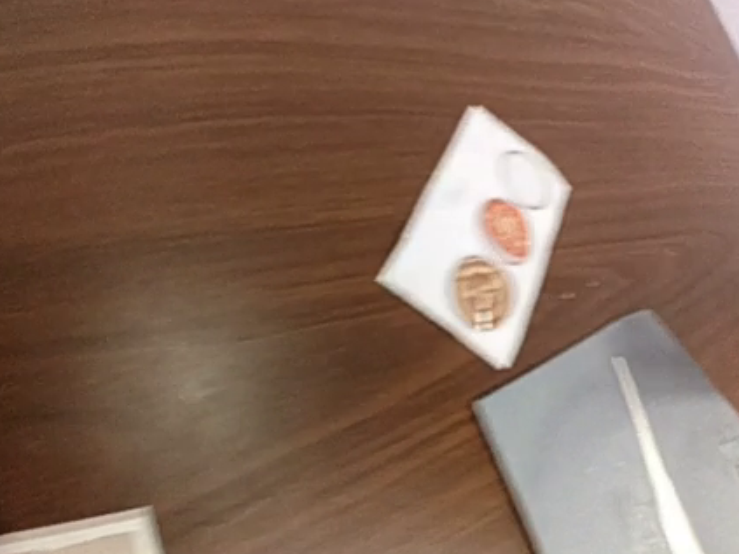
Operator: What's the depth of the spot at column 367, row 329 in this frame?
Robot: Around 21.8 centimeters.
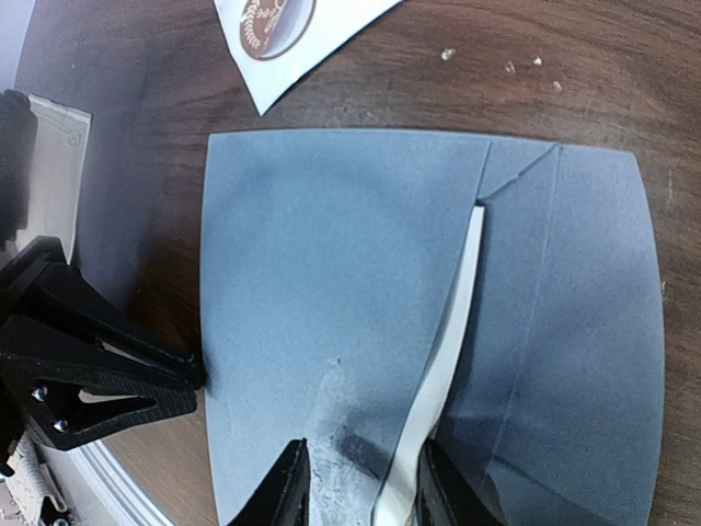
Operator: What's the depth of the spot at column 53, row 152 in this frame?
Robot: Around 22.0 centimeters.
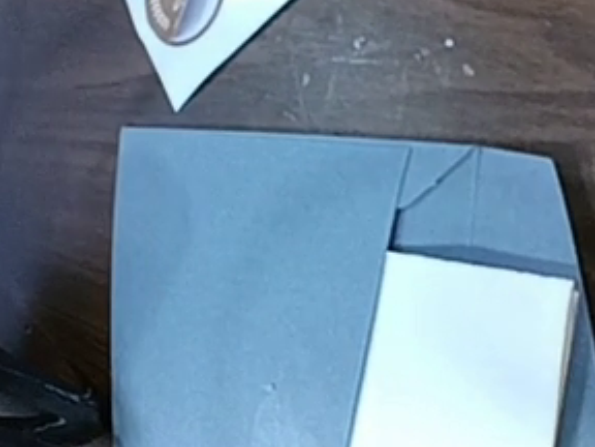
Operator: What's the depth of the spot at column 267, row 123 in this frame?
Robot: Around 17.3 centimeters.
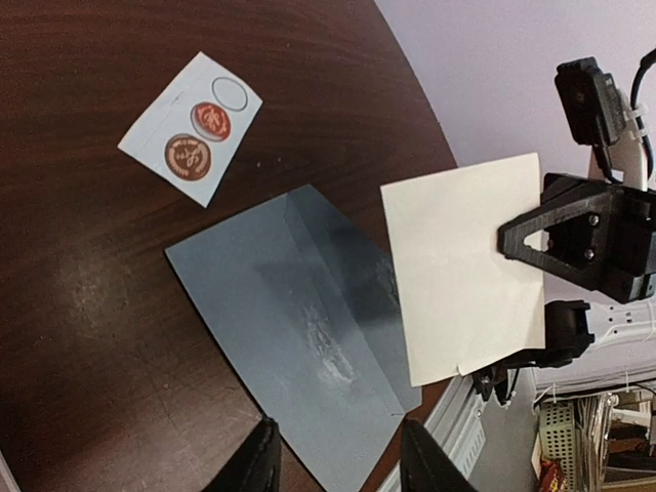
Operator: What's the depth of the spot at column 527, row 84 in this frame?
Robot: Around 51.4 centimeters.
